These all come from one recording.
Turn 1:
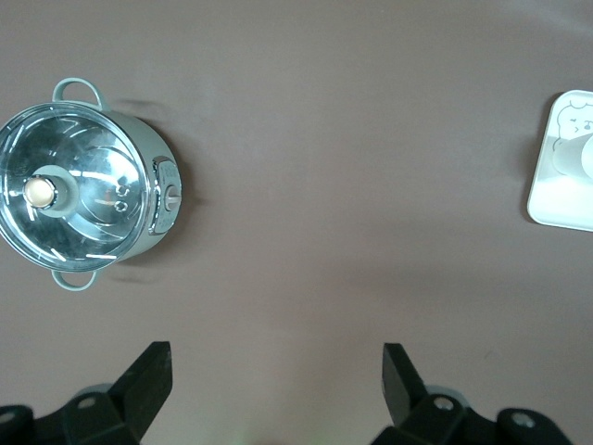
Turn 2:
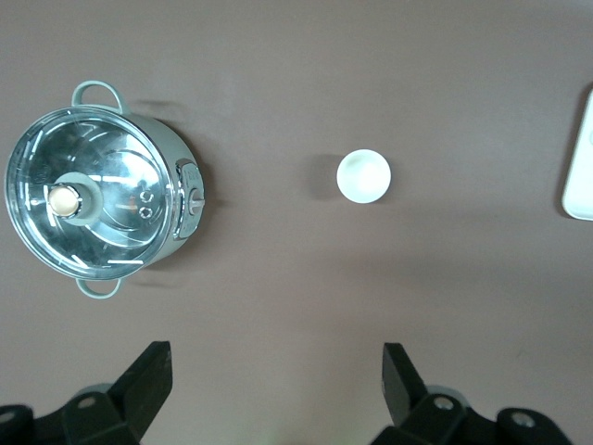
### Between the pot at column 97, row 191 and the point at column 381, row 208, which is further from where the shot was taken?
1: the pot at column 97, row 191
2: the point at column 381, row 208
2

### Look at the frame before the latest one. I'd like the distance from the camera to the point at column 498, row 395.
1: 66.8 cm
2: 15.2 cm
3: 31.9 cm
1

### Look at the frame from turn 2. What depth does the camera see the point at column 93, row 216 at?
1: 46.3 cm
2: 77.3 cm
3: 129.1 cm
1

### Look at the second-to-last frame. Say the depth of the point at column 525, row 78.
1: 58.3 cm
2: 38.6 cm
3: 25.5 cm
1

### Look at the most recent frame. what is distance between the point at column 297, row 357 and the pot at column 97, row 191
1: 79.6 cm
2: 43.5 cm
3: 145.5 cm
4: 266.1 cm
2

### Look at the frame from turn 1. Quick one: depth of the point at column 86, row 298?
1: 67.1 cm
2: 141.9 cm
1

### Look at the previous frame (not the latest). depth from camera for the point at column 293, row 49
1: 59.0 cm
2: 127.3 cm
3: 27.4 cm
1

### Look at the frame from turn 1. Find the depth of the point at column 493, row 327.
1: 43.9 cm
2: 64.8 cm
2

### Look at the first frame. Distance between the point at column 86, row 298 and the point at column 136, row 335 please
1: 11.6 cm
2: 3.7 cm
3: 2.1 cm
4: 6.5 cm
1

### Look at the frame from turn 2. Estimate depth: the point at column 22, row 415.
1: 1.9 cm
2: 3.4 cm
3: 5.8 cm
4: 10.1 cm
4

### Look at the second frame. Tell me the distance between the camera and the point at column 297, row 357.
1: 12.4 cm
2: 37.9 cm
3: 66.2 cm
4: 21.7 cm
3

